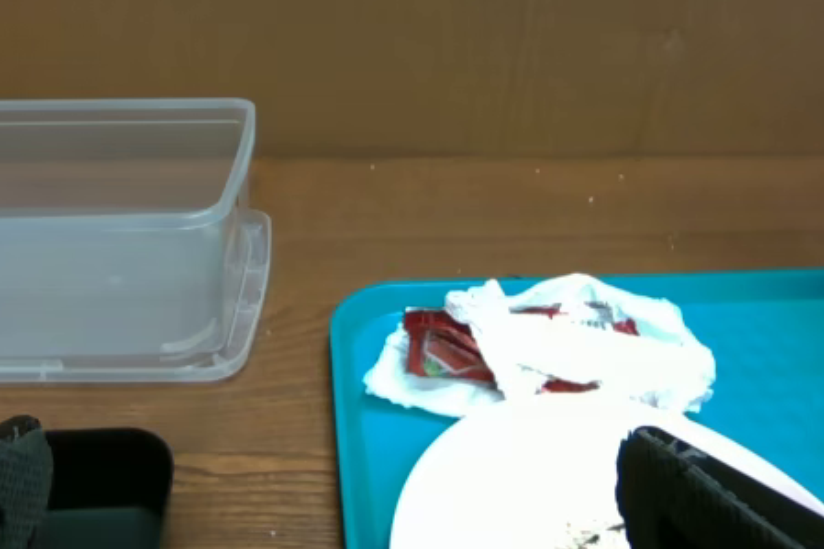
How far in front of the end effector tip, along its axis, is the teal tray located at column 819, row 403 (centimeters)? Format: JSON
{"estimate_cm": 17.9}
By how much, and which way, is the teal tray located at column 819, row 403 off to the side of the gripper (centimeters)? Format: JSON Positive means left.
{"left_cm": -26.2}
